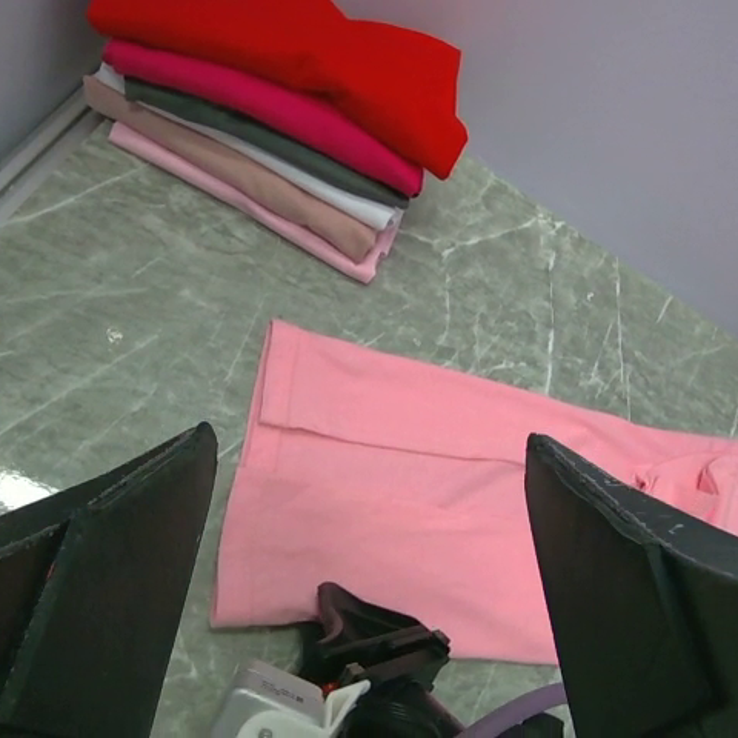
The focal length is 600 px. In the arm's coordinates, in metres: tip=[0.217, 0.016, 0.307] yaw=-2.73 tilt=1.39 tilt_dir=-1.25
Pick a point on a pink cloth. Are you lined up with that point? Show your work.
Pink cloth: pixel (380, 477)
Where the gripper would land if lowered straight down: (173, 590)
Offset right in the picture: about 0.143 m
Offset up in the picture: about 0.097 m
Picture right, in the arm's axes = (cos(yaw), sin(yaw)) = (cos(-2.73), sin(-2.73)) = (-0.916, -0.400)
Picture up, in the arm's axes = (-sin(yaw), cos(yaw)) = (0.400, -0.916)
Move = offset right * picture right + offset up * picture up = 0.143 * (-0.916, -0.400) + 0.097 * (0.400, -0.916) = (-0.092, -0.146) m
Target = tip + move = (0.217, 0.016) + (-0.092, -0.146) = (0.125, -0.130) m
Distance to move = sqrt((-0.092)^2 + (-0.146)^2) = 0.173 m
Lined up (within 0.02 m)? 0.173 >= 0.02, so no
